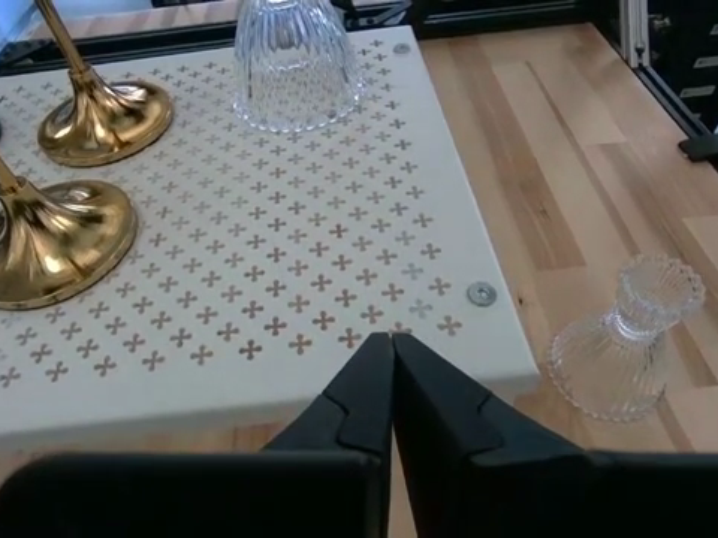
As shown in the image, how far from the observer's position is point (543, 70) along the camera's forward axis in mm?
582

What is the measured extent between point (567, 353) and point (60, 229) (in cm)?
31.0

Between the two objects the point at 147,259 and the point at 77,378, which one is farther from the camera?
the point at 147,259

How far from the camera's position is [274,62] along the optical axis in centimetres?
23.6

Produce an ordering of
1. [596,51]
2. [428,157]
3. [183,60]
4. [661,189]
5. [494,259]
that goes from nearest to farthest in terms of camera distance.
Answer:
[494,259] < [428,157] < [183,60] < [661,189] < [596,51]

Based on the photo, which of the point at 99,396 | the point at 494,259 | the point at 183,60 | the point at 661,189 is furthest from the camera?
the point at 661,189

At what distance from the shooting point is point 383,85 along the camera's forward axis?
0.261 m

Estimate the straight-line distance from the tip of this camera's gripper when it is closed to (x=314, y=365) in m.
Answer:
0.053

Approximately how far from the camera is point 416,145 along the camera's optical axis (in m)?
0.225

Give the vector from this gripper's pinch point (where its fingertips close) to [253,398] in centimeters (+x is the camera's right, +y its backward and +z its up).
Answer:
(-4.1, -4.1, -2.0)

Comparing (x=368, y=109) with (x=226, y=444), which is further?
(x=226, y=444)

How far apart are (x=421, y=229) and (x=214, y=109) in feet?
0.465

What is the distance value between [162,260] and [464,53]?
0.555 m

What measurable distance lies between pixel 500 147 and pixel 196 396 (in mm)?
423

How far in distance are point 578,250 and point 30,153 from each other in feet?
1.254

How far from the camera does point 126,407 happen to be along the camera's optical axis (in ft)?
0.495

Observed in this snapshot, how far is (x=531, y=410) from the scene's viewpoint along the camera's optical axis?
31.3 centimetres

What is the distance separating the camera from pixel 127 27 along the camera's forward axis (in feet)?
2.439

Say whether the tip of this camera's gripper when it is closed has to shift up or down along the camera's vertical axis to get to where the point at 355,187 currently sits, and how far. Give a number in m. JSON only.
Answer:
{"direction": "up", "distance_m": 0.056}

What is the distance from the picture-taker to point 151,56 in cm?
66.1

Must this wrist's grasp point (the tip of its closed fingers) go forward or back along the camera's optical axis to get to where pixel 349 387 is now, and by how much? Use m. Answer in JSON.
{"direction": "back", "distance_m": 0.032}

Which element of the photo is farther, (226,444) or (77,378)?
(226,444)

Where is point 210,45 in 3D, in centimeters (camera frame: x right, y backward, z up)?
(-20.8, -67.3, 31.2)

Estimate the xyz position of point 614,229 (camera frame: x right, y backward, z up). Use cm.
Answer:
(21.3, -40.8, 3.3)

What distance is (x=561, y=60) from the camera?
1.948 feet

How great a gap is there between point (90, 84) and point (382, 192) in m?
0.155

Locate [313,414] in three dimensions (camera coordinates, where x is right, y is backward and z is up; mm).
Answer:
(-6, -68, -21)
